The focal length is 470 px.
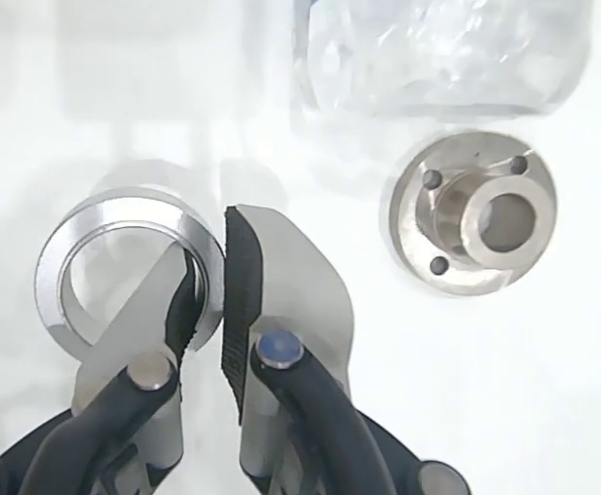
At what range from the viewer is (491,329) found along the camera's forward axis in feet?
0.62

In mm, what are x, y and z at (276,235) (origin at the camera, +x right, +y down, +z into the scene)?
(-6, -1, 108)

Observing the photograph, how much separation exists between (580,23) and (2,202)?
0.18 meters

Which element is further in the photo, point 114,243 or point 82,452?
point 114,243

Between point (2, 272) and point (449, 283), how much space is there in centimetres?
15.8

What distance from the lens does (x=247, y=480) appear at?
0.626ft

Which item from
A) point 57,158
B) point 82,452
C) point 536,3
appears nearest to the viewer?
point 82,452

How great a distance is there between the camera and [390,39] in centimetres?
12.1

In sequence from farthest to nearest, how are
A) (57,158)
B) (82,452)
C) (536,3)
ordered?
(57,158), (536,3), (82,452)

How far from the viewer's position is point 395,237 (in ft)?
0.56

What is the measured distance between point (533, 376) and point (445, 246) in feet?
0.23

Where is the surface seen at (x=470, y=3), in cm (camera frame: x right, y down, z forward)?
(3.9, -5.6, 11.4)

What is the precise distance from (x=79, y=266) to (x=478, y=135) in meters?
0.15

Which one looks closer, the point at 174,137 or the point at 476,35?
the point at 476,35

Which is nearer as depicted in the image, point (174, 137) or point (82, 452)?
point (82, 452)

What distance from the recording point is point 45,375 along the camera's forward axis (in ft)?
0.55

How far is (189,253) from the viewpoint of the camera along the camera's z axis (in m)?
0.12

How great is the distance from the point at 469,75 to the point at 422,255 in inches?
2.68

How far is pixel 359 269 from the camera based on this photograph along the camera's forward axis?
0.581ft

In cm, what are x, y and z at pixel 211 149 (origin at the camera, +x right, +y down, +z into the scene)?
(-3.1, -3.1, 16.0)

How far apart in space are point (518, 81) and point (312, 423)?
99 millimetres

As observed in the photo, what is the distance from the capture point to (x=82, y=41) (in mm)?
145

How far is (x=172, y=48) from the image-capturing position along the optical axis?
151 mm
